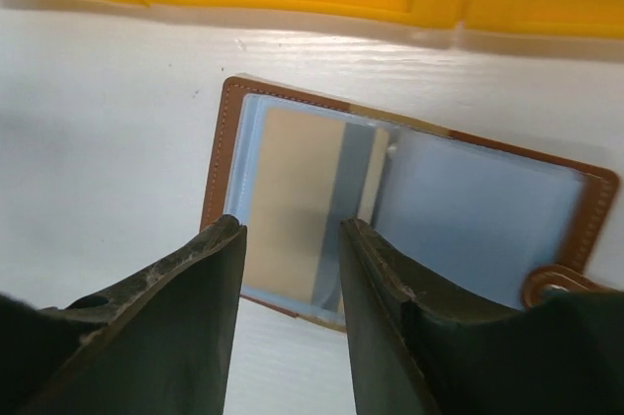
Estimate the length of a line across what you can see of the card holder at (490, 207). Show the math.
True span ≈ 16.0 cm
Edge pixels: (207, 181), (581, 272)
Span in the image = √((581 − 207)² + (272 − 181)²) = 385 px
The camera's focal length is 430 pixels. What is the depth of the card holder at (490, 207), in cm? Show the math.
Depth = focal length × true span / span in the image = 430 × 16.0 / 385 = 17.9 cm
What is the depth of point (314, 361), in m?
0.210
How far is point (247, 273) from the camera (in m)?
0.204
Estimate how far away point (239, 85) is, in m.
0.194
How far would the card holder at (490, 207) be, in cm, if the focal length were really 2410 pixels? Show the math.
Depth = focal length × true span / span in the image = 2410 × 16.0 / 385 = 100.2 cm
